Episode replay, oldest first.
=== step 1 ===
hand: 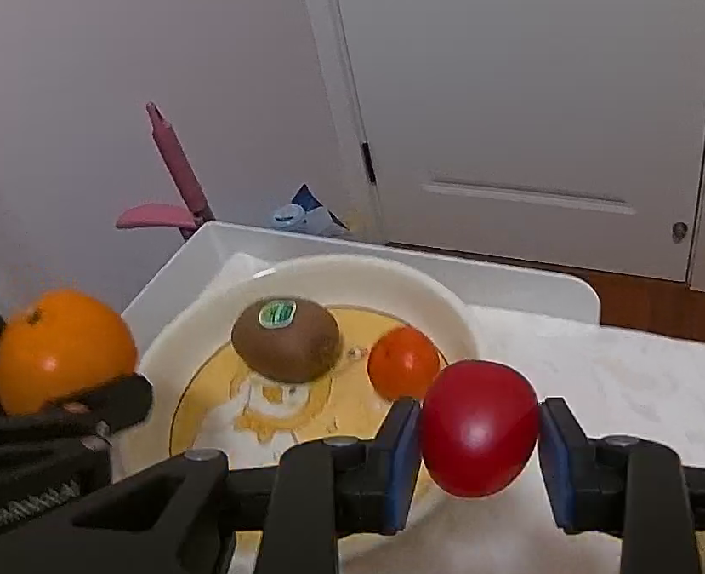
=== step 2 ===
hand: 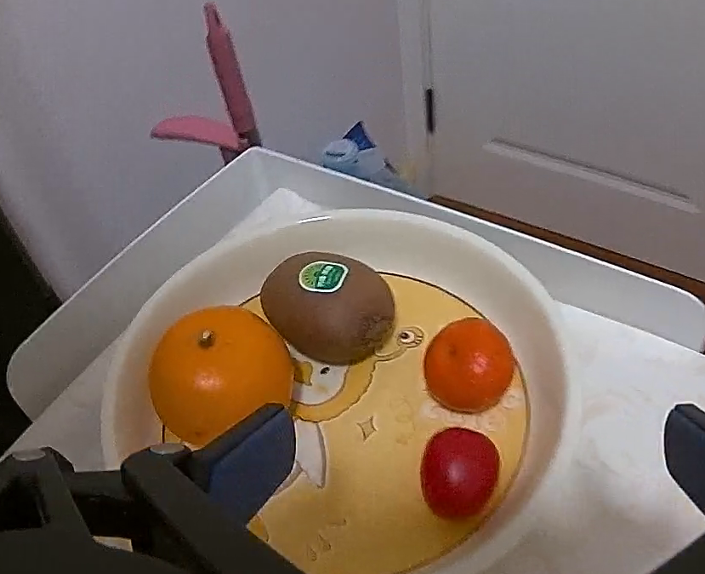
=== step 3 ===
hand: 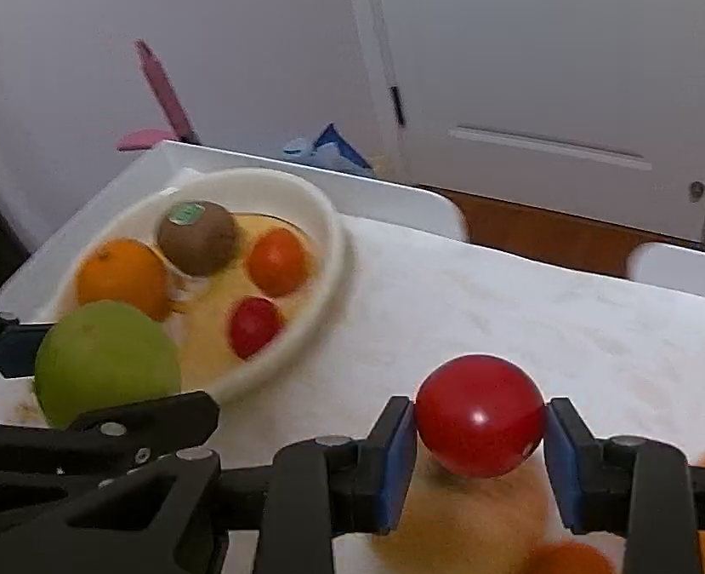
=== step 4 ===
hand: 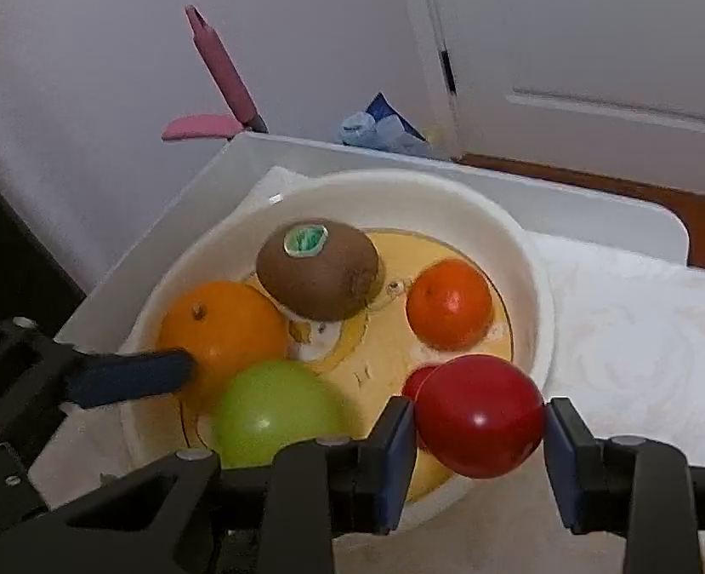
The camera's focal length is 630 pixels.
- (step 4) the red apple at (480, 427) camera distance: 128 millimetres
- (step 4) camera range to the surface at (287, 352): 280 millimetres
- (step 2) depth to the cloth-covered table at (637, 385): 260 millimetres
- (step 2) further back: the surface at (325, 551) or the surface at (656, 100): the surface at (656, 100)
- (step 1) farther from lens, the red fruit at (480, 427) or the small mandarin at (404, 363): the small mandarin
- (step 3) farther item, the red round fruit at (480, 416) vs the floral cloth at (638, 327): the floral cloth
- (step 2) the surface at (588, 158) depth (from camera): 1213 millimetres
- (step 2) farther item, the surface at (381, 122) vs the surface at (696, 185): the surface at (381, 122)
